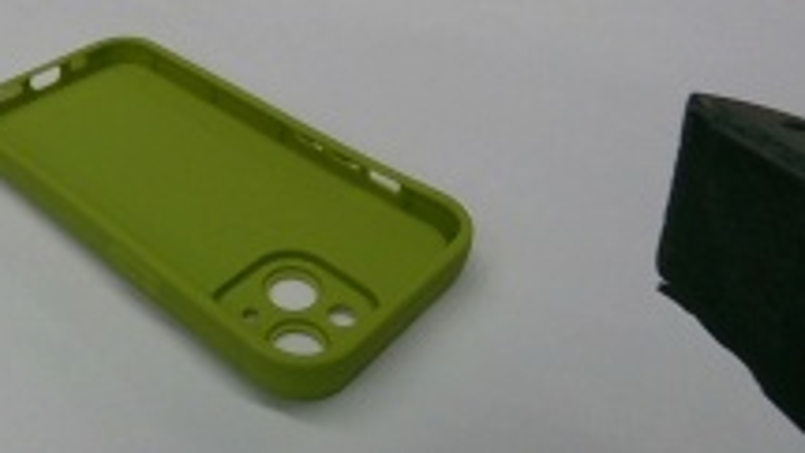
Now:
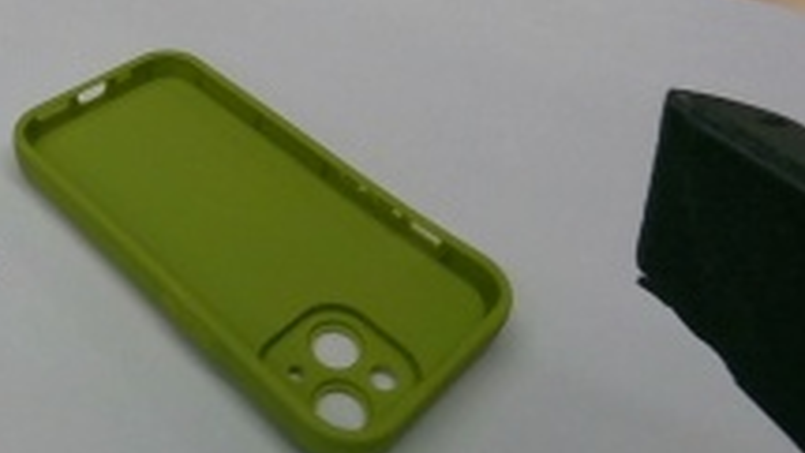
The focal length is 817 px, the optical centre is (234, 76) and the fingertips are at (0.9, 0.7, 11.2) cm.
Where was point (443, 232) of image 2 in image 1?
[402, 177]
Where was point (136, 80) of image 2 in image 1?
[93, 66]
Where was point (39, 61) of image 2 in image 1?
[1, 61]
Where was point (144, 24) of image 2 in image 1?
[105, 24]
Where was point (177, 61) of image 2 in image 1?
[134, 46]
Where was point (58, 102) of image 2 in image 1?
[9, 87]
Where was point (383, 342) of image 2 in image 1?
[342, 283]
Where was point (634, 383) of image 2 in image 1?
[608, 309]
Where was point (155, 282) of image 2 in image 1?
[104, 236]
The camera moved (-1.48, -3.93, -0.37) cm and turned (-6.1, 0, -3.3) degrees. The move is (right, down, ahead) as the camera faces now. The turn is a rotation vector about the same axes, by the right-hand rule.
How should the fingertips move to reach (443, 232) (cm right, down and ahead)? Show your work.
Same point in image 1: (402, 177)
Lens distortion: small
With the camera's turn undone = (402, 177) rotated by (6.1, 0, 3.3) degrees = (397, 99)
Shift in y = 99 - 232 = -133 px
Pixels from centre = 99 - 76 = 23 px
Depth = (focal length * move down - pixels from centre * move ahead) / shift = (817 * (-3.93) - 23 * (-0.37)) / (-133) = (-3210.81 - (-8.51)) / (-133) = -3202.3 / (-133) = 24.1 cm
Right of the camera = (x - centre x) * depth / focal length = (443 - 234) * 24.1 / 817 = 6.2 cm
Down from the camera = (y - centre y) * depth / focal length = (232 - 76) * 24.1 / 817 = 4.6 cm
Offset = (right, down, depth) - fingertips = (6.2, 4.6, 24.1) - (0.9, 0.7, 11.2) = (5.3, 3.9, 12.9) cm
Is that point where the fingertips would close? no
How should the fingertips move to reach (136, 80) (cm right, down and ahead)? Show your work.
Same point in image 1: (93, 66)
Lens distortion: small
With the camera's turn undone = (93, 66) rotated by (6.1, 0, 3.3) degrees = (95, -30)
Shift in y = -30 - 80 = -110 px
Pixels from centre = -30 - 76 = -106 px
Depth = (focal length * move down - pixels from centre * move ahead) / shift = (817 * (-3.93) - (-106) * (-0.37)) / (-110) = (-3210.81 - 39.22) / (-110) = -3250.03 / (-110) = 29.5 cm
Right of the camera = (x - centre x) * depth / focal length = (136 - 234) * 29.5 / 817 = -3.5 cm
Down from the camera = (y - centre y) * depth / focal length = (80 - 76) * 29.5 / 817 = 0.1 cm
Offset = (right, down, depth) - fingertips = (-3.5, 0.1, 29.5) - (0.9, 0.7, 11.2) = (-4.4, -0.6, 18.3) cm
Is that point where the fingertips would close? no
